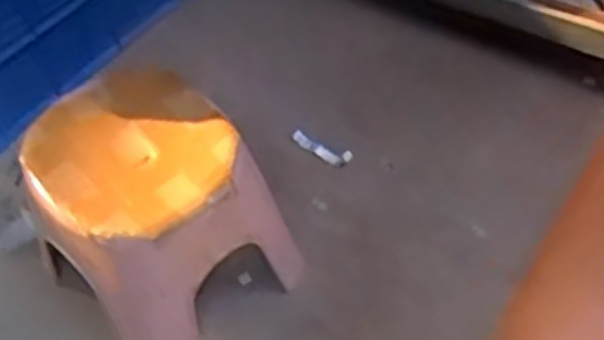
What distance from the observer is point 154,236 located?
1026mm

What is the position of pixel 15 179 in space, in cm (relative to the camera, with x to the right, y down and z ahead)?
(-48.2, 1.7, 146.9)

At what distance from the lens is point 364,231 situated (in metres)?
1.36

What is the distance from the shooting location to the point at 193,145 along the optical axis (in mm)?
1142

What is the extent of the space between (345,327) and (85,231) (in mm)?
400

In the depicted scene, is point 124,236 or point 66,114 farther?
point 66,114

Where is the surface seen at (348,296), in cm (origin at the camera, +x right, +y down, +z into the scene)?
(6.9, 18.9, 126.9)

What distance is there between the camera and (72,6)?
1.49 metres

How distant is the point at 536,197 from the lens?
1.33m

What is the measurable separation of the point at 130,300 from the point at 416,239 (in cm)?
48.0

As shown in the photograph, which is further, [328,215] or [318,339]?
[328,215]

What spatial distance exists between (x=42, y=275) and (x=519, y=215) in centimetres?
74.4

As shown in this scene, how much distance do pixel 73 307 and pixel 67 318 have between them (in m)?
0.02

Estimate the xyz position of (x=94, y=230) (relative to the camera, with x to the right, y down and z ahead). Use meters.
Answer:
(-0.250, 0.073, 1.045)

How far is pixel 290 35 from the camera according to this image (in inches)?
64.88

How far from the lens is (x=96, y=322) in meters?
1.27

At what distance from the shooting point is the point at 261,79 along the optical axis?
165.2 centimetres

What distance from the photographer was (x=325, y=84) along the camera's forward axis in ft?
5.53

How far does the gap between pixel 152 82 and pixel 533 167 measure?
0.61 m

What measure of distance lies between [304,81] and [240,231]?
60.9 cm

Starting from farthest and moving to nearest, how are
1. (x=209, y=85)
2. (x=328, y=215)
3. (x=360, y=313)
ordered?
(x=209, y=85), (x=328, y=215), (x=360, y=313)

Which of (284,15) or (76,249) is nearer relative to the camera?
(76,249)

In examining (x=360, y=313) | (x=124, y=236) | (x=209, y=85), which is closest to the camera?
(x=124, y=236)
